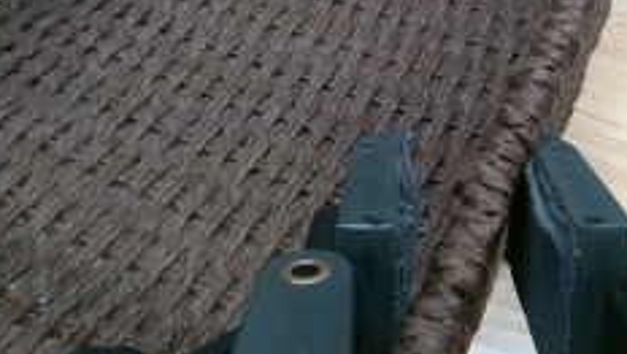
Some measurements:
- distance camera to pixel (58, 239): 212 millimetres
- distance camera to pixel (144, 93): 245 millimetres
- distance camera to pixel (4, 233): 215 millimetres
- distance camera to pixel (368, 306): 79 millimetres
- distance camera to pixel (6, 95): 252 millimetres
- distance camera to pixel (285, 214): 206 millimetres
